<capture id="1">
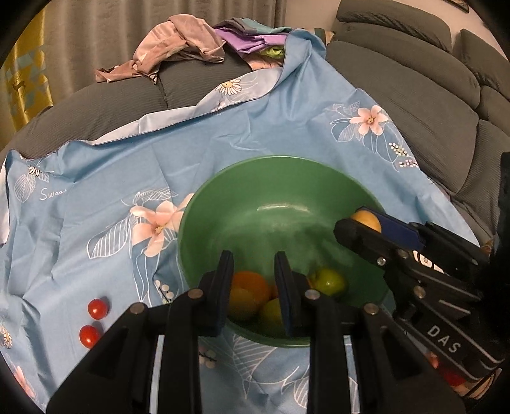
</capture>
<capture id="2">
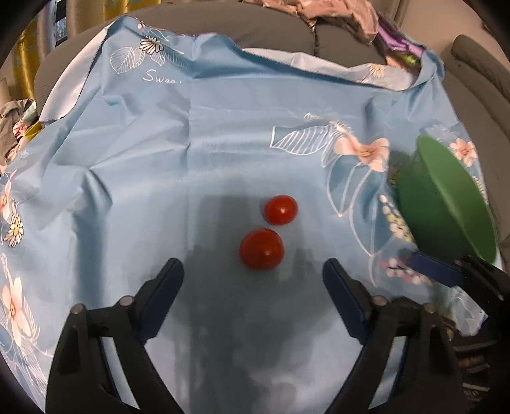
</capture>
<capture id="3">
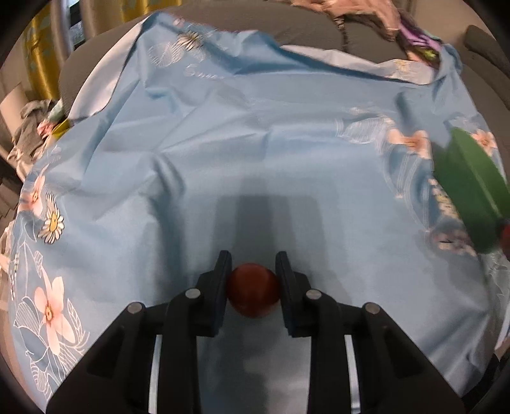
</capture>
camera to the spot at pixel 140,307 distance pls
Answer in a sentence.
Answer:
From where the picture was taken, the spot at pixel 140,307 is about 6.3 cm away.
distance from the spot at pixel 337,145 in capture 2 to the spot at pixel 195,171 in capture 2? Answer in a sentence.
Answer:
Going straight from the spot at pixel 337,145 in capture 2 to the spot at pixel 195,171 in capture 2 covers 15.8 cm.
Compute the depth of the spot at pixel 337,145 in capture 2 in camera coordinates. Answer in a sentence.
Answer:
The estimated depth of the spot at pixel 337,145 in capture 2 from the camera is 20.2 cm.
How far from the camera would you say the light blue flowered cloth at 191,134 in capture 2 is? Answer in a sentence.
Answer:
Measured from the camera, the light blue flowered cloth at 191,134 in capture 2 is 18.4 cm away.
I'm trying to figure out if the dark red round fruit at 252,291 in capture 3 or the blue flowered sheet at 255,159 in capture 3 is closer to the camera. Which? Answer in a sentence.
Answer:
Of the dark red round fruit at 252,291 in capture 3 and the blue flowered sheet at 255,159 in capture 3, the one in front from the camera's view is the dark red round fruit.
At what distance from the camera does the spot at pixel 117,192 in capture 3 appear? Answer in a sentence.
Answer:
Seen from the camera, the spot at pixel 117,192 in capture 3 lies at a depth of 14.0 cm.
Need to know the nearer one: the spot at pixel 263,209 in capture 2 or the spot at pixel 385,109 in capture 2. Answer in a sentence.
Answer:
Between the spot at pixel 263,209 in capture 2 and the spot at pixel 385,109 in capture 2, the lens is nearest to the spot at pixel 263,209 in capture 2.
